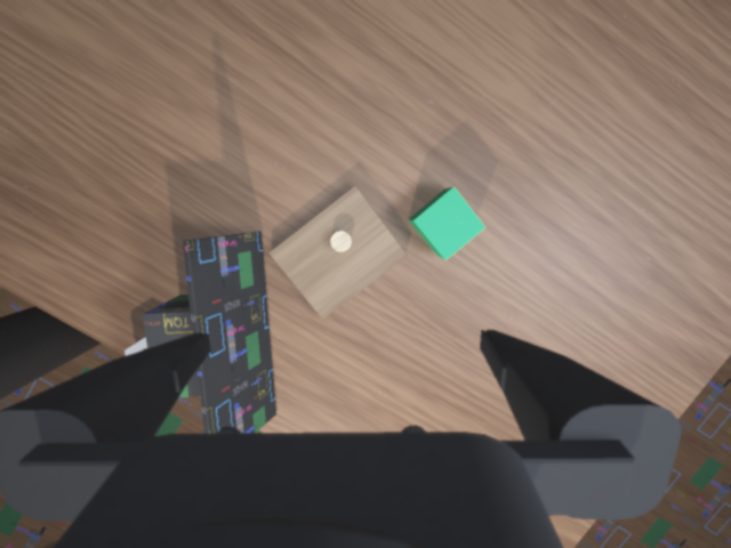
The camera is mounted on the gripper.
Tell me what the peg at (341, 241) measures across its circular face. ~17 millimetres
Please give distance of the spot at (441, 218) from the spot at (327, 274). ~107 millimetres
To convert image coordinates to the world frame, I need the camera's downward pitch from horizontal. ~80 degrees
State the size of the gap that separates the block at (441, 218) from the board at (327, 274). ~19 millimetres
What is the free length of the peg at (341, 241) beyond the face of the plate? ~9 millimetres
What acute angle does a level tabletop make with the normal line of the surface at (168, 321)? ~90 degrees
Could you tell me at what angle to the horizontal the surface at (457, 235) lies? ~0 degrees
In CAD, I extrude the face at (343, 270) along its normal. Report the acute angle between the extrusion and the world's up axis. ~0 degrees
